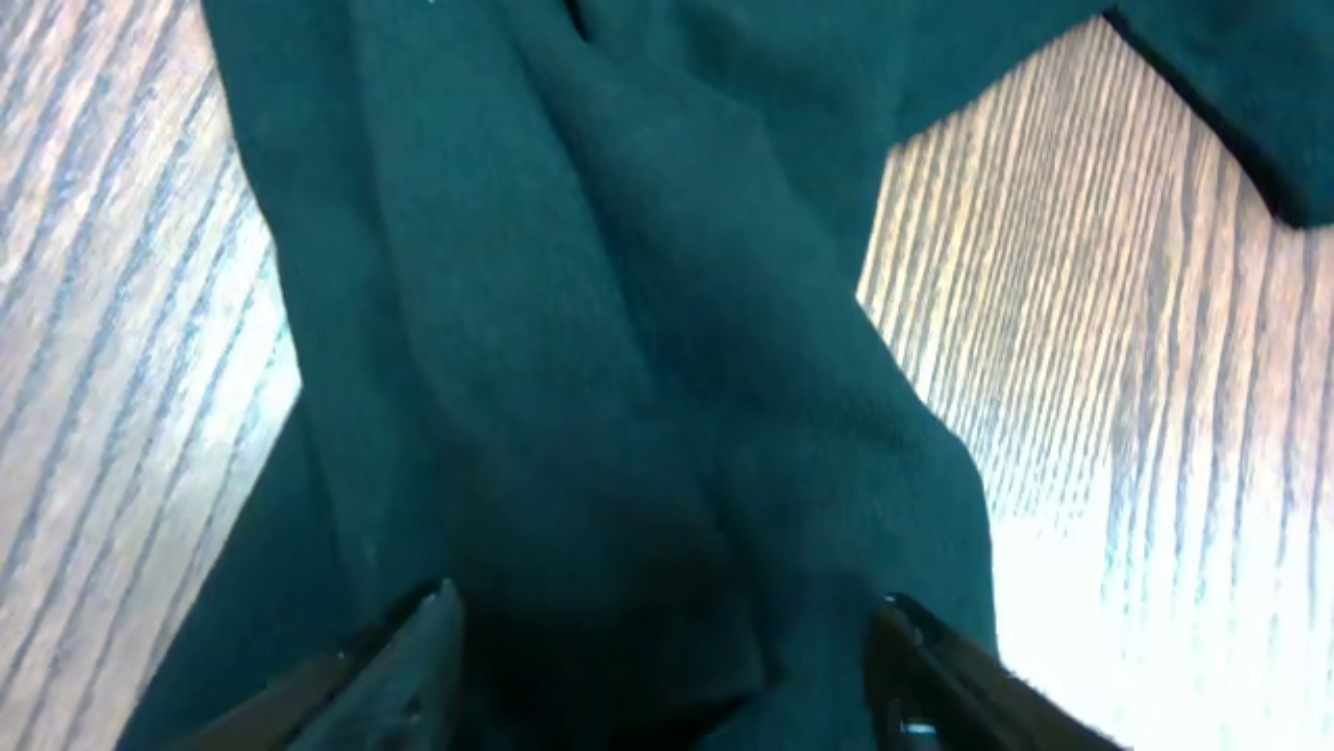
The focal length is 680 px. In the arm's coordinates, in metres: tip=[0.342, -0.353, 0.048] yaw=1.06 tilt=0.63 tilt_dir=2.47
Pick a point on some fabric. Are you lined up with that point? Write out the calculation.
Fabric: pixel (613, 430)
Going straight down, the gripper lands at: (648, 592)
Error right in the picture: about -0.007 m
Error up in the picture: about 0.027 m
Picture right, in the arm's axes = (cos(yaw), sin(yaw)) = (cos(1.06), sin(1.06)) = (0.489, 0.872)
Picture up, in the arm's axes = (-sin(yaw), cos(yaw)) = (-0.872, 0.489)
Move = error right * picture right + error up * picture up = -0.007 * (0.489, 0.872) + 0.027 * (-0.872, 0.489) = (-0.027, 0.007) m
New position = tip + move = (0.342, -0.353) + (-0.027, 0.007) = (0.315, -0.346) m
Distance to move = sqrt((-0.027)^2 + 0.007^2) = 0.028 m
Lined up (within 0.02 m)? 0.028 >= 0.02, so no
